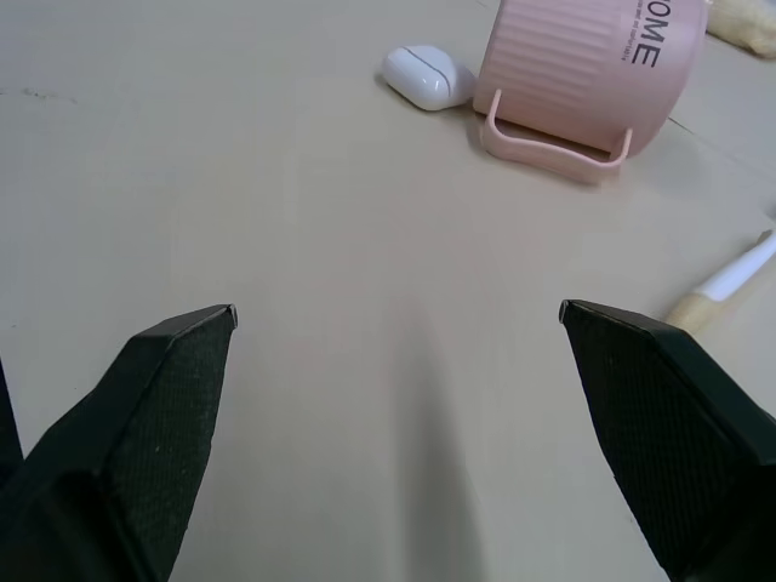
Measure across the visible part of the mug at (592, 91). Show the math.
Real size ≈ 9.9 cm
Opposite edges: (475, 91), (680, 91)
Apparent size = 680 − 475 = 205 px
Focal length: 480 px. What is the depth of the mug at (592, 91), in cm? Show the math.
Distance = focal length × real size ÷ apparent size = 480 × 9.9 ÷ 205 = 23.2 cm
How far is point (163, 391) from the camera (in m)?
0.07
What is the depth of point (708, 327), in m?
0.19
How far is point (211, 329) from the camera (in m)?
0.09
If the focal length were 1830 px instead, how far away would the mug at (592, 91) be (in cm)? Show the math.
Distance = focal length × real size ÷ apparent size = 1830 × 9.9 ÷ 205 = 88.4 cm
